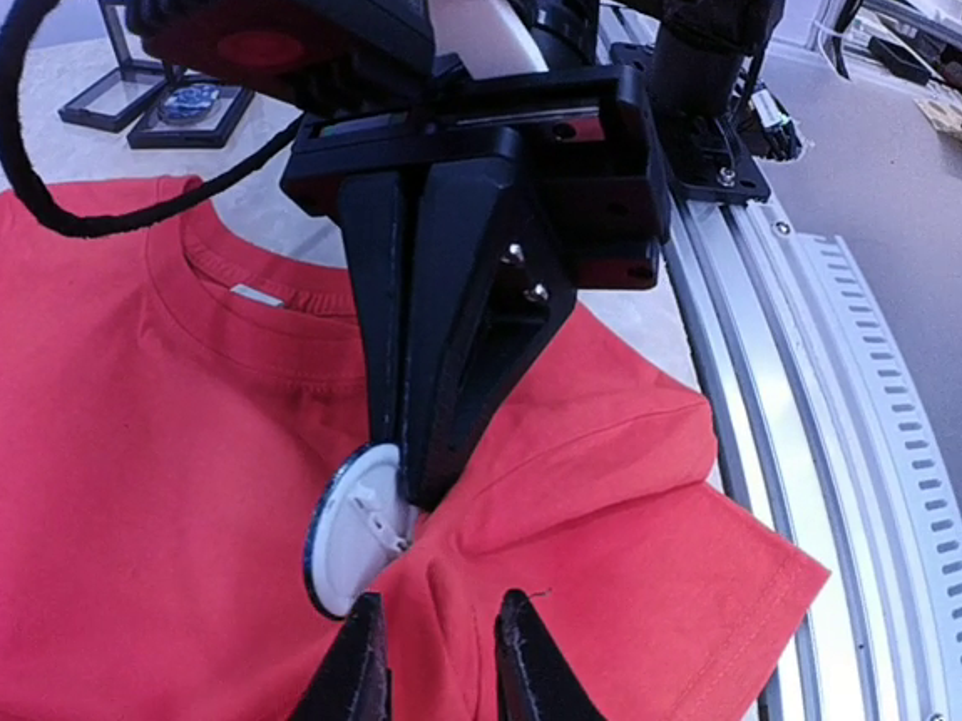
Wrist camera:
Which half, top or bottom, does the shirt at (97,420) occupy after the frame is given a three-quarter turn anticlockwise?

top

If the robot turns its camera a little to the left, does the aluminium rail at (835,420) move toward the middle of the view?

no

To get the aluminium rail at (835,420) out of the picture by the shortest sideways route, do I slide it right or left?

right

